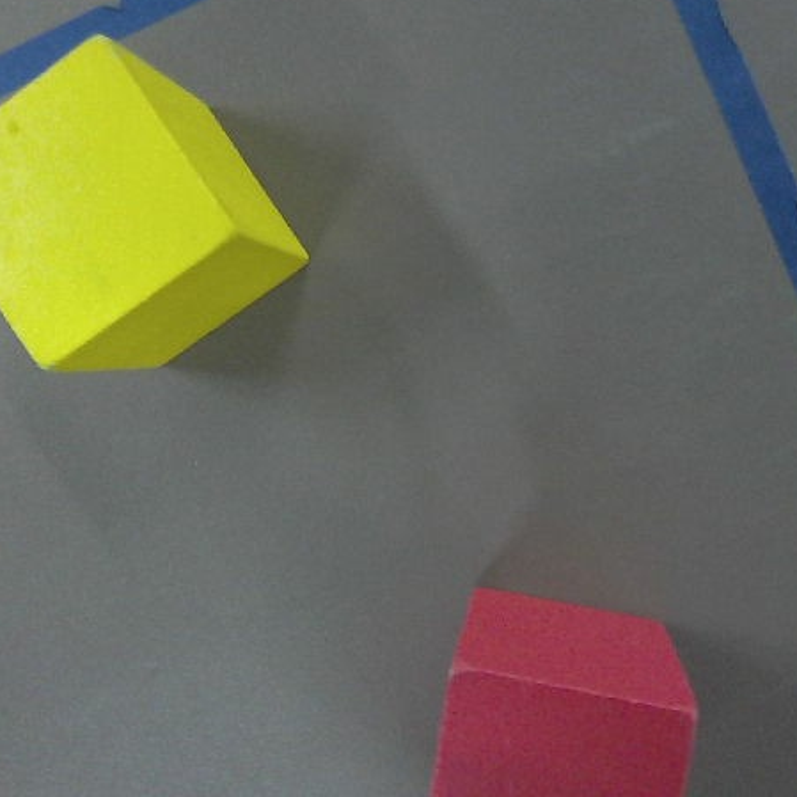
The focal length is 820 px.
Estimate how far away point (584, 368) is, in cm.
20.8
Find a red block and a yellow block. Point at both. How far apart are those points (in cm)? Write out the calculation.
Red block: pixel (570, 700), depth ≈ 16.2 cm
Yellow block: pixel (100, 203), depth ≈ 16.2 cm
Offset across the image ≈ 13.5 cm
Depth offset = 16.2 − 16.2 = 0.0 cm
Straight-line distance = √(offset across the image² + depth offset²) = √(13.5² + 0.0²) = 13.5 cm
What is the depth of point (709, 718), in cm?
21.1
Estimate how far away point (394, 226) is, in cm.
20.9
